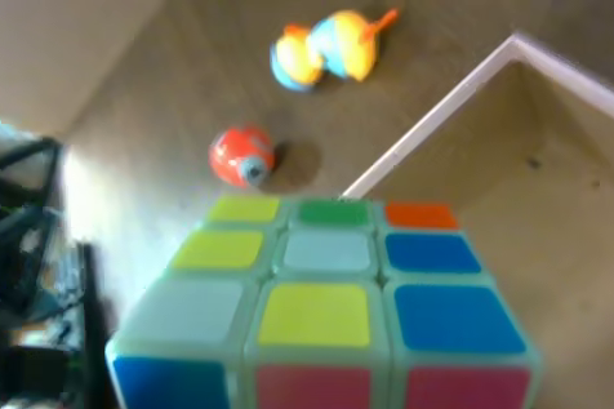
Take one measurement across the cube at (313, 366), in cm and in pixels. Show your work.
Physical span ≈ 1.9 cm
Endpoints: (245, 365), (388, 369)
Apparent span = √((388 − 245)² + (369 − 365)²) = 143 px
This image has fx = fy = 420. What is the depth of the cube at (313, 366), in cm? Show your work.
Distance from the camera = focal length × physical span / apparent span = 420 × 1.9 / 143 = 5.6 cm
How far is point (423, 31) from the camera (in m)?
0.361
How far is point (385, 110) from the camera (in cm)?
35.8
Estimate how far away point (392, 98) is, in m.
0.358
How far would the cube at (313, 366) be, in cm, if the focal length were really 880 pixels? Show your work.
Distance from the camera = focal length × physical span / apparent span = 880 × 1.9 / 143 = 11.7 cm
